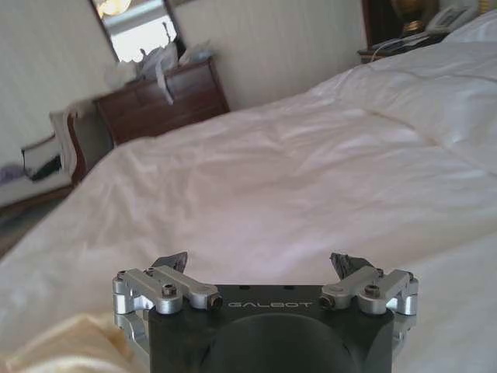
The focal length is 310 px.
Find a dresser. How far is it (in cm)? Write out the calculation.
Pixel: (135, 112)
Edge pixels: (105, 122), (219, 84)
Size in the image = √((219 - 105)² + (122 - 84)²) = 120 px
Actual size ≈ 113.9 cm
Depth = focal length × actual size / size in the image = 310 × 113.9 / 120 = 294.2 cm
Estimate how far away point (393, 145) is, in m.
0.607
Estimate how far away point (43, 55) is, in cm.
303.9
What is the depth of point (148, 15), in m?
2.910
